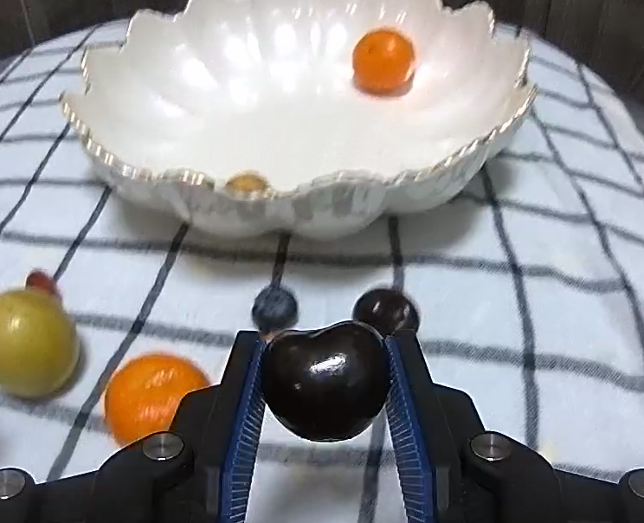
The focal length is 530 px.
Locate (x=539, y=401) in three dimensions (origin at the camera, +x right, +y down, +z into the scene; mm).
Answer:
(91, 61, 207)

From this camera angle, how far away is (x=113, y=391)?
0.187 meters

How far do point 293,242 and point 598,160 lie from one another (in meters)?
0.206

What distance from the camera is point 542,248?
265 mm

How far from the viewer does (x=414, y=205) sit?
0.805 feet

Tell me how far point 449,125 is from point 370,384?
0.257 metres

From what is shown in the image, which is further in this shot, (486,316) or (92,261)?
(92,261)

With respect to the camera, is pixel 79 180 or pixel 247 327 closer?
pixel 247 327

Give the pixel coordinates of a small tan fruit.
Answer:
[246, 184]

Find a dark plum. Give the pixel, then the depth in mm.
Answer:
(326, 381), 110 mm

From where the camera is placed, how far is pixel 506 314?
0.786 feet

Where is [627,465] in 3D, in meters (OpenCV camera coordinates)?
(0.121, 0.085, 0.178)

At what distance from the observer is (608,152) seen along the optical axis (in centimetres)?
31.9

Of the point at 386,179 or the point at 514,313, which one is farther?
the point at 514,313

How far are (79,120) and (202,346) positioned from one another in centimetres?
14.3

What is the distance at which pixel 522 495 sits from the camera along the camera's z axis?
0.066 m

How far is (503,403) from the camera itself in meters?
0.208

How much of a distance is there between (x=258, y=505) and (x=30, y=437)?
104 mm

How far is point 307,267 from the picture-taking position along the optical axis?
0.271 m
